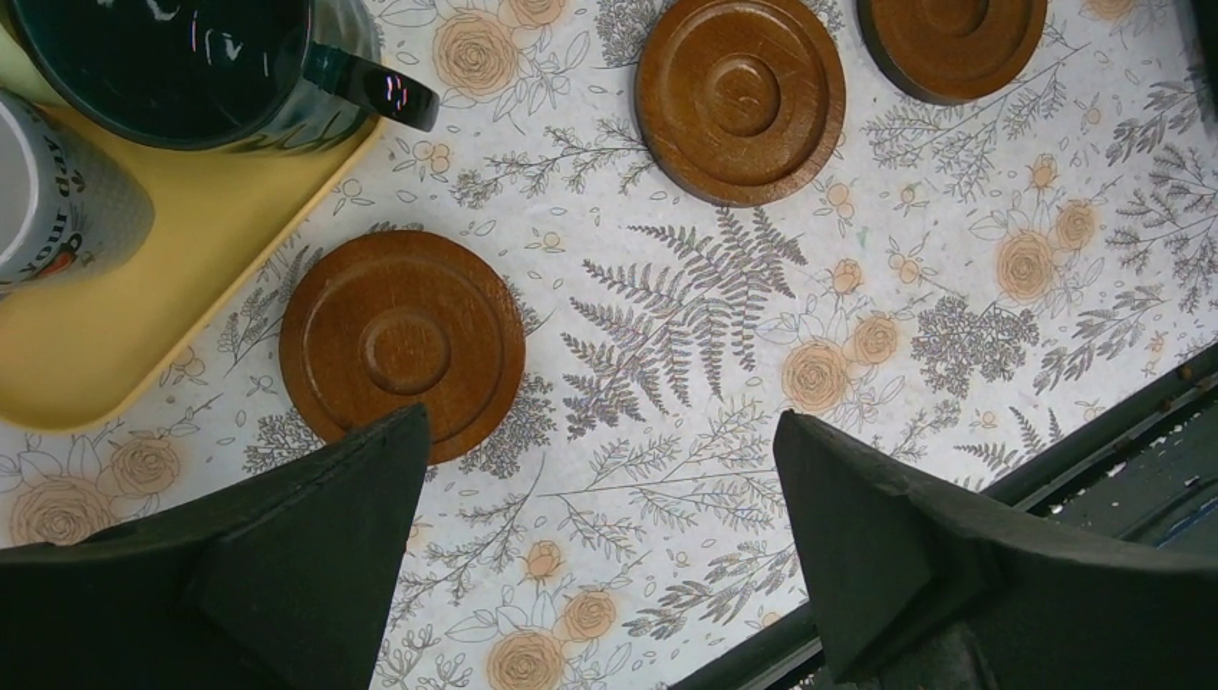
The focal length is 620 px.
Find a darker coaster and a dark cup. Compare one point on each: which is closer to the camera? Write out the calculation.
Darker coaster: at (952, 46), depth ≈ 33.0 cm
Dark cup: at (175, 78), depth ≈ 19.8 cm
Depths: 19.8 < 33.0
Closer: dark cup
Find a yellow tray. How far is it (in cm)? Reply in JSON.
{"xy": [95, 331], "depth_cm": 26.6}
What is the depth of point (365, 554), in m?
0.111
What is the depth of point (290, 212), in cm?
27.6
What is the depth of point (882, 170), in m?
0.336
